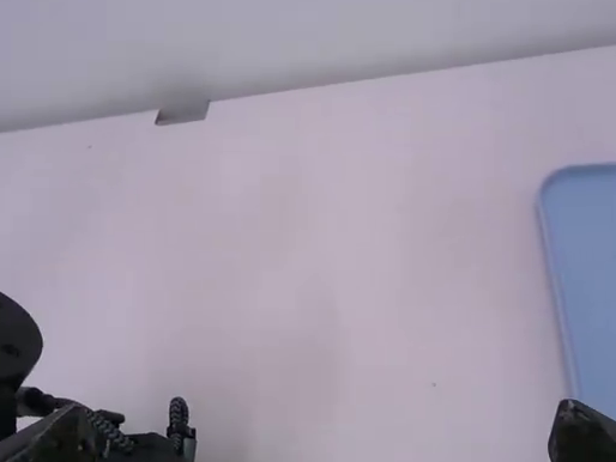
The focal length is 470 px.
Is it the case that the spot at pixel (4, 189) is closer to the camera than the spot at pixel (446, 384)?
no

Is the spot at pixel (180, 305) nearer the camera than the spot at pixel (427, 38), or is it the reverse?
spot at pixel (180, 305)

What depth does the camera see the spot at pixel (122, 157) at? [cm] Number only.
53.6

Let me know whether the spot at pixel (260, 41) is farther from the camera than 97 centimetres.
no

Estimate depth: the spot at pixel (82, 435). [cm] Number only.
9.1

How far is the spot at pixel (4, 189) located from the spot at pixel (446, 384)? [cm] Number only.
52.5

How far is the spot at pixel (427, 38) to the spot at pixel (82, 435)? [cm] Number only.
51.2

